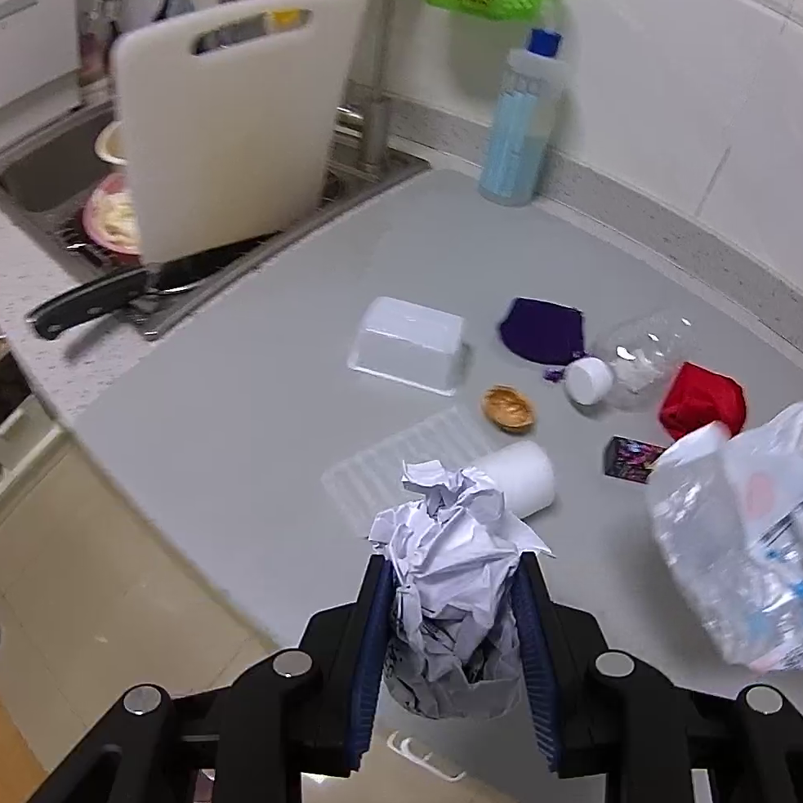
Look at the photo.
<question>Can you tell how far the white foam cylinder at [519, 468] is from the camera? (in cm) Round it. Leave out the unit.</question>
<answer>28</answer>
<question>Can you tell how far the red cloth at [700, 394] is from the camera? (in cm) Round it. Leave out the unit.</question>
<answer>34</answer>
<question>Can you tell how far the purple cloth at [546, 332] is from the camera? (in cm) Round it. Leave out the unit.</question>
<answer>39</answer>
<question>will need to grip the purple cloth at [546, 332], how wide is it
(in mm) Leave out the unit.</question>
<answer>69</answer>
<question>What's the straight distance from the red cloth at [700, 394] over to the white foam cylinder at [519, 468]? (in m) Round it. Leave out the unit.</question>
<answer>0.17</answer>
